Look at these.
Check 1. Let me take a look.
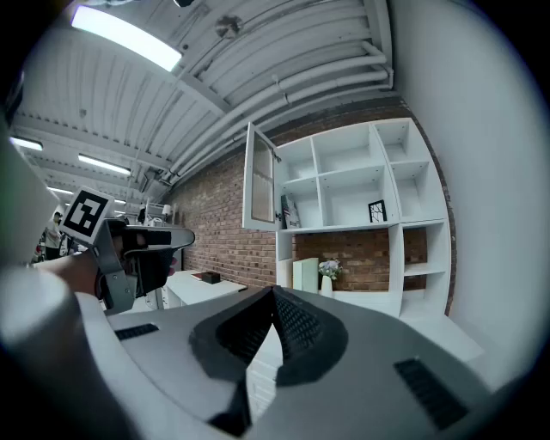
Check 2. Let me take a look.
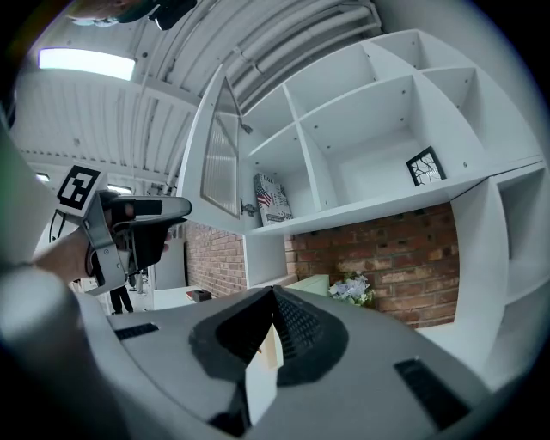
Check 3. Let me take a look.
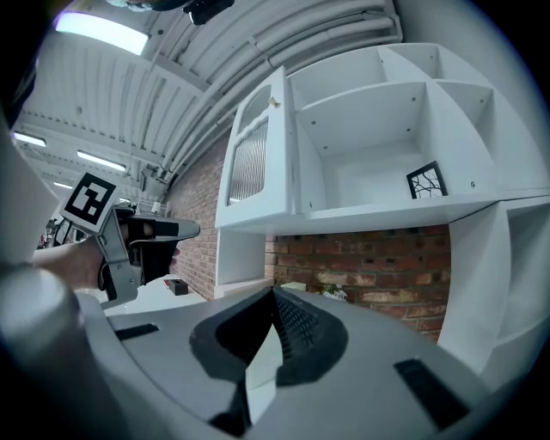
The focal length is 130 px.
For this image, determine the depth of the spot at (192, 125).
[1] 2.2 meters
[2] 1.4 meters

[2]

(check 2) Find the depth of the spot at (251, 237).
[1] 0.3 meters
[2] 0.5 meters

[2]

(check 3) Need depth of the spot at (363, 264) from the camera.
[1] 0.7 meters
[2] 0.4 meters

[2]

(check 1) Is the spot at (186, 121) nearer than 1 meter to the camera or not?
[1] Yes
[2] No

[2]

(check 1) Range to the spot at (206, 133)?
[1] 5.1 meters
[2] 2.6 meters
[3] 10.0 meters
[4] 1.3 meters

[4]

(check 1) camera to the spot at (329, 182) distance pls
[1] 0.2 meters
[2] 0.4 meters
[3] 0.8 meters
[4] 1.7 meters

[3]

